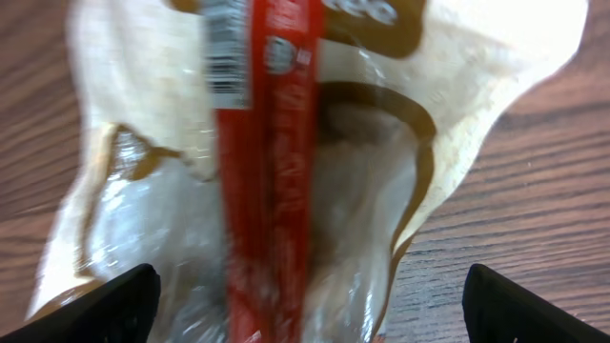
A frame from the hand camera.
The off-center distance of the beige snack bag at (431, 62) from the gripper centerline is 1.6 inches to the right.
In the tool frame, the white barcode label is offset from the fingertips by 0.9 inches to the left, 2.3 inches up and 0.7 inches forward.
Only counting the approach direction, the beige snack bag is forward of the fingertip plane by 1.4 inches.
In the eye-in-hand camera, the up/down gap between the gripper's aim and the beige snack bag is 2.4 inches up.
